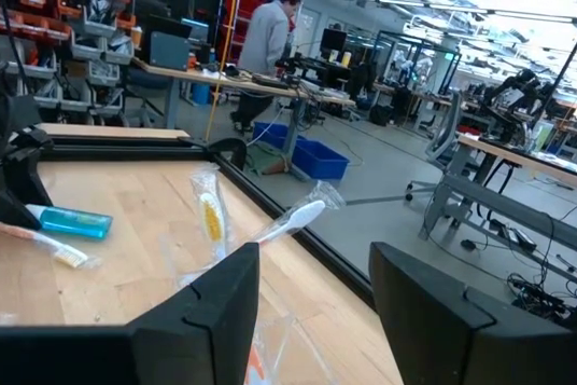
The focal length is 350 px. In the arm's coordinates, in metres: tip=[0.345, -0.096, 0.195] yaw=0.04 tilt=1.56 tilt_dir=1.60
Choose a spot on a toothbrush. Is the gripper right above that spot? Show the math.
Toothbrush: pixel (67, 253)
Going straight down, the gripper lands: below the picture
Offset right in the picture ≈ -0.203 m
Offset up in the picture ≈ 0.225 m
Picture right, in the arm's axes = (cos(yaw), sin(yaw)) = (cos(0.04), sin(0.04)) = (0.999, 0.040)
Picture up, in the arm's axes = (-sin(yaw), cos(yaw)) = (-0.040, 0.999)
Move = offset right × picture right + offset up × picture up = -0.203 × (0.999, 0.040) + 0.225 × (-0.040, 0.999) = (-0.212, 0.217) m
New position = tip + move = (0.345, -0.096) + (-0.212, 0.217) = (0.133, 0.121) m
Length of the move = √((-0.212)² + 0.217²) = 0.303 m
Lined up (within 0.02 m)? 0.303 ≥ 0.02, so no
